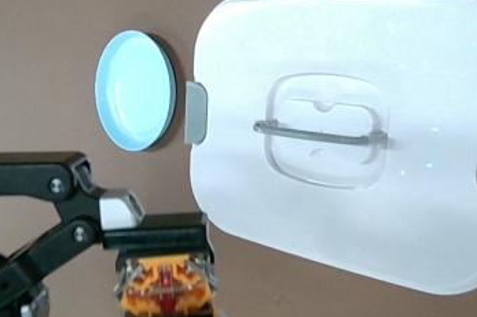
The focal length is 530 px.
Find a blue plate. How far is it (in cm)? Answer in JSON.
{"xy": [138, 89], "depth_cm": 82.4}
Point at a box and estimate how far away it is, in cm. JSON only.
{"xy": [359, 135], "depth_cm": 44.4}
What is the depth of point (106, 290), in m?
0.930
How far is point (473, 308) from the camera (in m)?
0.551
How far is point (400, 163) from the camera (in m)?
0.422
